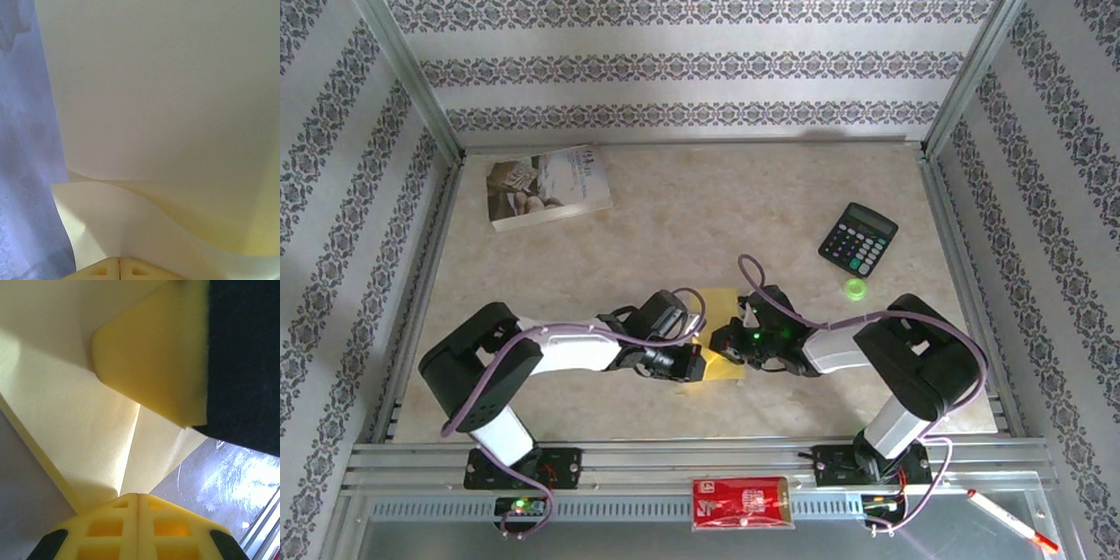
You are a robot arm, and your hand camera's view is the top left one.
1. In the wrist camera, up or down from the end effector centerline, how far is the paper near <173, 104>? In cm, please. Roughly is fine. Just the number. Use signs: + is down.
-6
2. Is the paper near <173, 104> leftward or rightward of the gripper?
right
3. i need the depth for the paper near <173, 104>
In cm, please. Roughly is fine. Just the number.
6
